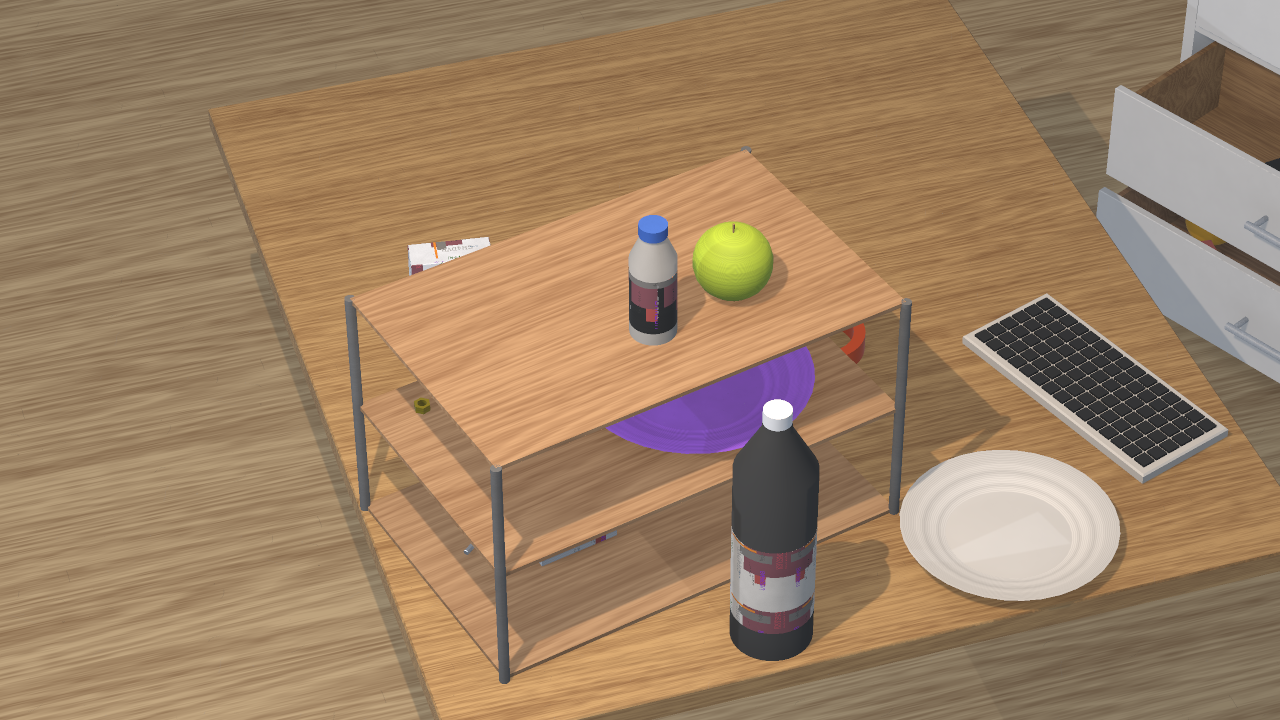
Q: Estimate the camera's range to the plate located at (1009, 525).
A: Approximately 3.74 metres
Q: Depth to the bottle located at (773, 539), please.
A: Approximately 3.47 metres
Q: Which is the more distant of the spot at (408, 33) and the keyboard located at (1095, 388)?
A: The spot at (408, 33)
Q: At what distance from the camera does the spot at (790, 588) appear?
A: Approximately 3.52 metres
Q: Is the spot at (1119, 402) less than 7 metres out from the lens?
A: Yes
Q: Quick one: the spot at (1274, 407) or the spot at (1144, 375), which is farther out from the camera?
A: The spot at (1274, 407)
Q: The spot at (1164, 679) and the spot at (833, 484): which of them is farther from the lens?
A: The spot at (1164, 679)
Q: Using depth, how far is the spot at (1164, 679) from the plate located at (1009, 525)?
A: Approximately 0.89 metres
